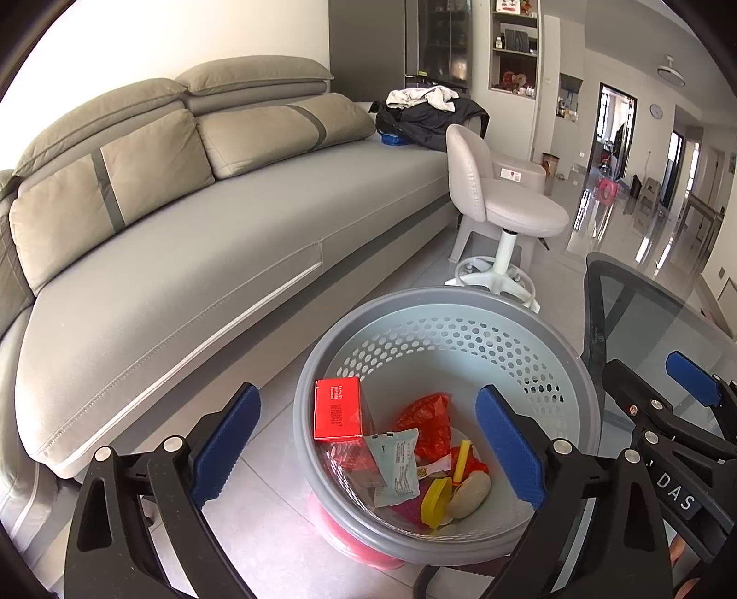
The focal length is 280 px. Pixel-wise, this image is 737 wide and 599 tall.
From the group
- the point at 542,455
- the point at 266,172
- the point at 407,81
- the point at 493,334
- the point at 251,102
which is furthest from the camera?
the point at 407,81

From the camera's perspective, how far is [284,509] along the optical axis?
0.46m

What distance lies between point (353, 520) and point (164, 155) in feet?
3.10

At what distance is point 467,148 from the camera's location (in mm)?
547

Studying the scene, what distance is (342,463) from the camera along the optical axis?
22.2cm

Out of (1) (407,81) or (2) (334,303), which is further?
(1) (407,81)

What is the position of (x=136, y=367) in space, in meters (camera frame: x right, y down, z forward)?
(-0.294, 0.075, 0.262)

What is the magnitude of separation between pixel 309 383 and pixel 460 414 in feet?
0.91

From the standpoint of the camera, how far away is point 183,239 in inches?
15.97

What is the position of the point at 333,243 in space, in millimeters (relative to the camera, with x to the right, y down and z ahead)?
(-64, -120, 509)

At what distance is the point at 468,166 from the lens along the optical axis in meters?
0.55

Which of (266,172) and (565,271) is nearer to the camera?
(266,172)

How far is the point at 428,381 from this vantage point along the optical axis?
0.38m

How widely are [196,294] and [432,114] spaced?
1046 millimetres

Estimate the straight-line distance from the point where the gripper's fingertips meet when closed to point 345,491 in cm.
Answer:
10.3

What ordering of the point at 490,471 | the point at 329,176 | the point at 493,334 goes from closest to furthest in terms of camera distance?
the point at 493,334
the point at 490,471
the point at 329,176

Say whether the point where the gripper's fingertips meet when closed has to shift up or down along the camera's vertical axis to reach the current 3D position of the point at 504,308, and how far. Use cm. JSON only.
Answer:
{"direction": "up", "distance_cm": 3.5}

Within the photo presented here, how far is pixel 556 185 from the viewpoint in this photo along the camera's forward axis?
8.848 feet

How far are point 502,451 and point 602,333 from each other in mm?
328

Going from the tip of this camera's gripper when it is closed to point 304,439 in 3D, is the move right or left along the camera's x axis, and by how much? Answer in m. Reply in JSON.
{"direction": "left", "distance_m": 0.045}

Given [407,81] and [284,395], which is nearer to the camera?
[284,395]

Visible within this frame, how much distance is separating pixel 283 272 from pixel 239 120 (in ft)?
2.43

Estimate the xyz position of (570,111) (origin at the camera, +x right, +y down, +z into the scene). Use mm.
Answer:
(2774, -2692, 2379)

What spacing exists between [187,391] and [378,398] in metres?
0.32

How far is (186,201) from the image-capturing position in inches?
24.99

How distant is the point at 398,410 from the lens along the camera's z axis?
1.273 feet

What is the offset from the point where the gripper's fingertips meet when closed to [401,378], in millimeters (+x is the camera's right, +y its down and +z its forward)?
(43, 56, 227)
